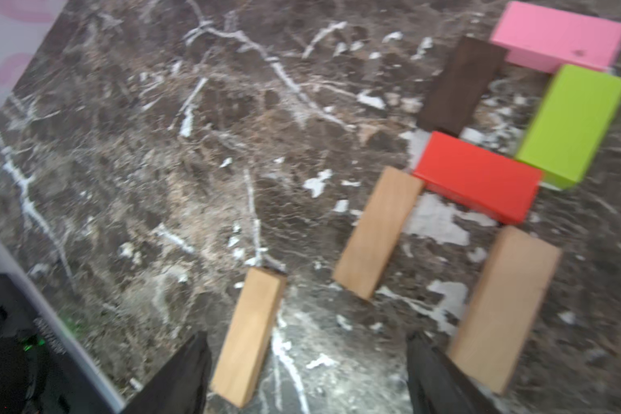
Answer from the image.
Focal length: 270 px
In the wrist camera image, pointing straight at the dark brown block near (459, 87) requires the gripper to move up.
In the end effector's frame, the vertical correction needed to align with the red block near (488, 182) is 2.4 cm up.
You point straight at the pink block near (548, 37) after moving 14.2 cm right and 9.3 cm up.
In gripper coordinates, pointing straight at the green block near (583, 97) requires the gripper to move up.
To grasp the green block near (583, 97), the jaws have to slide right.
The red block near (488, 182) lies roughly 13.1 cm from the fingertips.
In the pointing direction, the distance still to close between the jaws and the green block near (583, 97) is 9.4 cm.
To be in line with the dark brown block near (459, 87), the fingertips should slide 9.4 cm right.
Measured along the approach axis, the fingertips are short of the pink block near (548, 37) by 12.1 cm.
